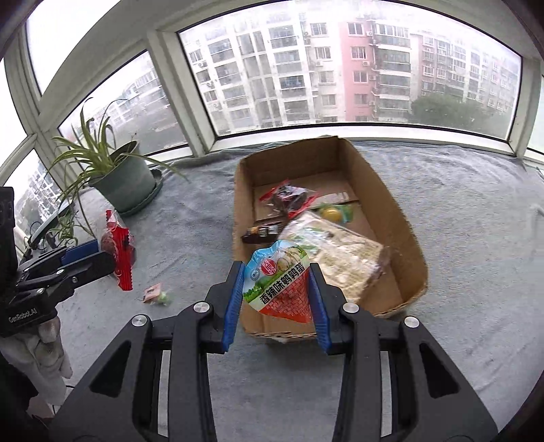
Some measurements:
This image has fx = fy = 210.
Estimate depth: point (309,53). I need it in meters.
I'd estimate 0.304 meters.
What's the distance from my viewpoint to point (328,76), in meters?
The depth is 0.334 meters.
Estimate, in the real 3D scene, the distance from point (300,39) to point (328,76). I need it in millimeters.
Roughly 94 millimeters.
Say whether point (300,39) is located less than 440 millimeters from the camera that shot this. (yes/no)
yes
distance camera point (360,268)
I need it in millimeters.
Close to 181 millimeters.
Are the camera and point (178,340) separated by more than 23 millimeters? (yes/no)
yes
